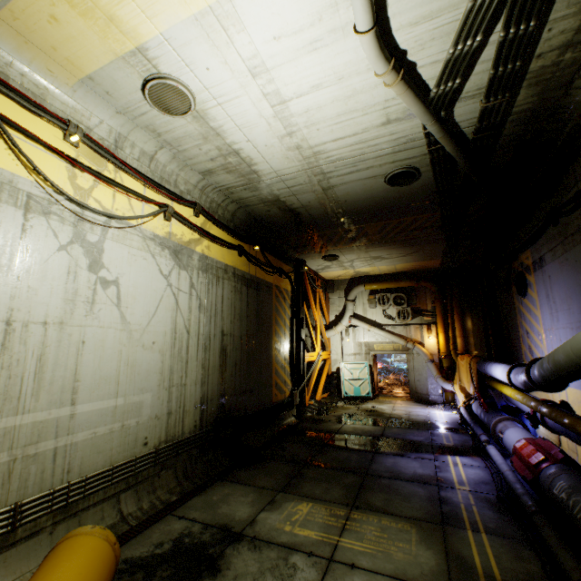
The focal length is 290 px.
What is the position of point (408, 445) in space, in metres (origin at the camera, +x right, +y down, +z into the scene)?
(3.53, 4.64, 8.71)

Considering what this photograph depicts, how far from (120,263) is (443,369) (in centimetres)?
1537

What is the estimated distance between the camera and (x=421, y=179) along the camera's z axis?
7.52m

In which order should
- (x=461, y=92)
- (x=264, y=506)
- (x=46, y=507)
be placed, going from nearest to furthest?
(x=46, y=507), (x=461, y=92), (x=264, y=506)

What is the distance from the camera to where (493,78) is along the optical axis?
4.56 m

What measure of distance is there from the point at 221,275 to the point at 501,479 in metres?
8.17

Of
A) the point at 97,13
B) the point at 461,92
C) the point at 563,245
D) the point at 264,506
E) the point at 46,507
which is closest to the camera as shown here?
the point at 97,13

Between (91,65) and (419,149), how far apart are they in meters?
6.20

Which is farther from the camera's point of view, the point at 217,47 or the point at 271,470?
the point at 271,470

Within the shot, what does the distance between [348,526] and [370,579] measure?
111cm

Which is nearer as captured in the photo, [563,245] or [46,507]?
[46,507]

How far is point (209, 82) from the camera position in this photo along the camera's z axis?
15.5 feet

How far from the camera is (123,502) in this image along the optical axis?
511 cm

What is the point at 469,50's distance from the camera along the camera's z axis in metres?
4.14

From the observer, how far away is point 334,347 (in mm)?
18109

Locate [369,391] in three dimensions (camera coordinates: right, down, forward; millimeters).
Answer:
(4346, 5602, 16078)

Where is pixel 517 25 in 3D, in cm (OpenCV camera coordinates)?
(299, -348, 382)

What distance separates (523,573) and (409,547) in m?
1.38

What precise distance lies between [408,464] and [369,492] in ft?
6.42

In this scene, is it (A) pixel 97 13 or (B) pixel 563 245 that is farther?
(B) pixel 563 245

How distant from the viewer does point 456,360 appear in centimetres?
1428

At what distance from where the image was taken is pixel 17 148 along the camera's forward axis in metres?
4.06

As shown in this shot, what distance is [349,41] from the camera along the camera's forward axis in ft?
13.5
